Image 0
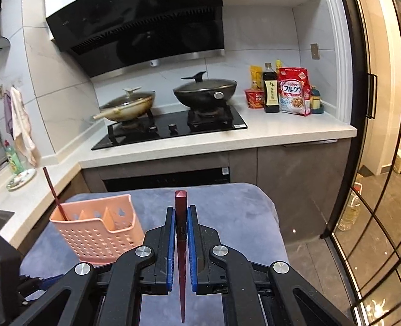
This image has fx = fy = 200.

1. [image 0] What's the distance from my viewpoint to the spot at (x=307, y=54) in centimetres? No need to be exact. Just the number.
97
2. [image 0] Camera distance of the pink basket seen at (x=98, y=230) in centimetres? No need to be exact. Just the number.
32
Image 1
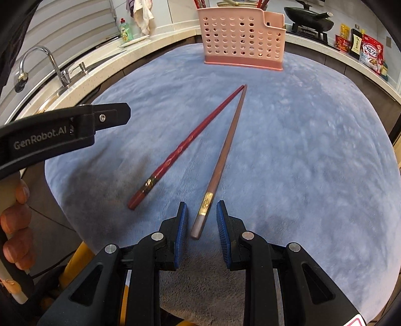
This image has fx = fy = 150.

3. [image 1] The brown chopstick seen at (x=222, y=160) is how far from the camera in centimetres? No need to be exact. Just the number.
15
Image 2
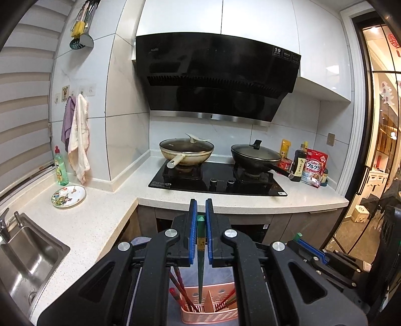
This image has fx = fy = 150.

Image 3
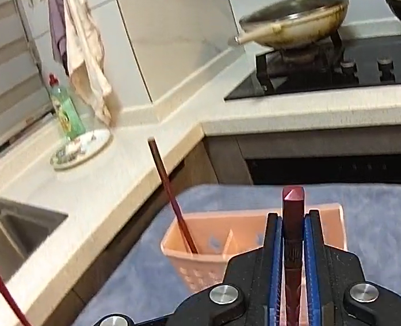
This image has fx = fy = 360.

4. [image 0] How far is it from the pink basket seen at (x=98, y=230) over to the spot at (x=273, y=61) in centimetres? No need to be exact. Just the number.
131
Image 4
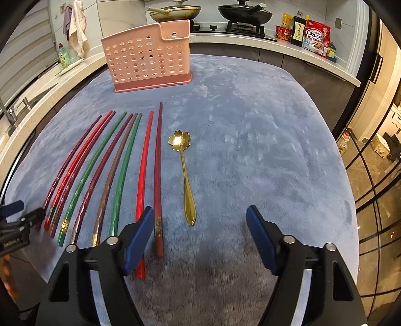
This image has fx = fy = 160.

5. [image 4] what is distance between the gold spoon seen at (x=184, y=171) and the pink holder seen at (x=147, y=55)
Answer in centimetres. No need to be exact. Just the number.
25
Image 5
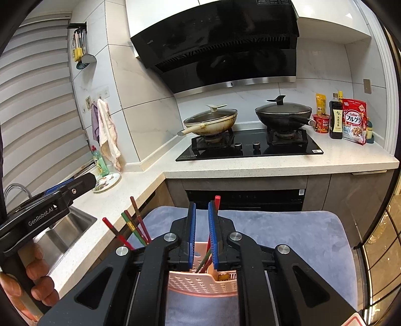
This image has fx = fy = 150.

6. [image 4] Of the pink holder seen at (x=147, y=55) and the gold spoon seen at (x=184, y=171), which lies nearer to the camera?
gold spoon
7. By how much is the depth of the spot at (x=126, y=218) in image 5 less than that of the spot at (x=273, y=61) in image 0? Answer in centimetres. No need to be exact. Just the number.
86
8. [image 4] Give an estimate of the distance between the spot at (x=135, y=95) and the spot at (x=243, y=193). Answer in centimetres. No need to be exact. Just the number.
28
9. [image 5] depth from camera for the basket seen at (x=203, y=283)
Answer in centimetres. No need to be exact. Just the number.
22
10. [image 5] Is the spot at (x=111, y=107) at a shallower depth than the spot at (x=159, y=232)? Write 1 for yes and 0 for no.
0
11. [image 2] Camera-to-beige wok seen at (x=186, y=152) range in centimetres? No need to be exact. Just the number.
78
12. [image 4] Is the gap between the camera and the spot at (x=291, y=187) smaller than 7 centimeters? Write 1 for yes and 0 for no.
0
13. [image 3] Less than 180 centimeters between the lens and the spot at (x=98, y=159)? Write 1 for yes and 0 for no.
1
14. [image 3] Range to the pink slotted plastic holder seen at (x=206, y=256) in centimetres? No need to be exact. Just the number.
34
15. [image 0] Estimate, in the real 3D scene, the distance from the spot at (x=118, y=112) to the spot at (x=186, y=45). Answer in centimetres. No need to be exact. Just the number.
55
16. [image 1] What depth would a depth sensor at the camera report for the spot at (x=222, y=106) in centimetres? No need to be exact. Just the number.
20
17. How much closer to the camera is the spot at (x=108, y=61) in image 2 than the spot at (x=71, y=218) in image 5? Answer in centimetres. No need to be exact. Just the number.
13
